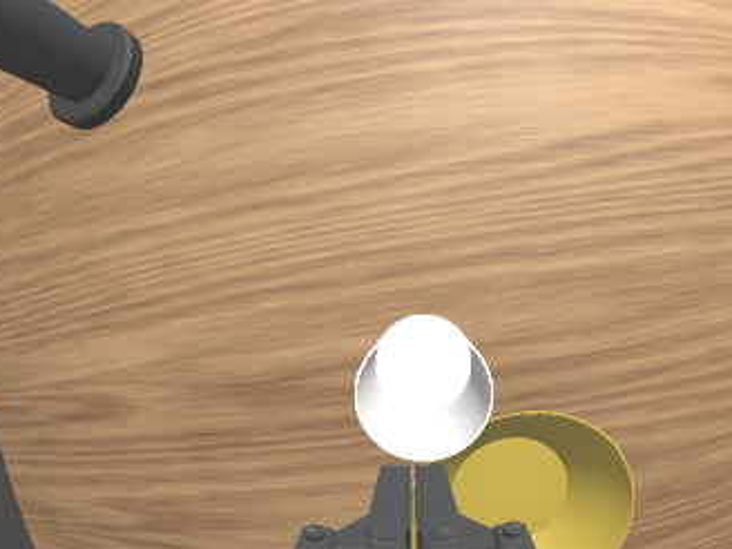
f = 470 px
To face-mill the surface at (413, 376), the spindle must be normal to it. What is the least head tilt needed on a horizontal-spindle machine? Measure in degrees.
90 deg
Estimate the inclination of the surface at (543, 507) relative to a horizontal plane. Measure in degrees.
1 deg
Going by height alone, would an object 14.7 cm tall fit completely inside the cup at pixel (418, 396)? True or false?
false
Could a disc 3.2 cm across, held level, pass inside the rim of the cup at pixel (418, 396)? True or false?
true
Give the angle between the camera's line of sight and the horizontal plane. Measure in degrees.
83 deg
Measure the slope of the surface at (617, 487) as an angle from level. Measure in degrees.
60 deg
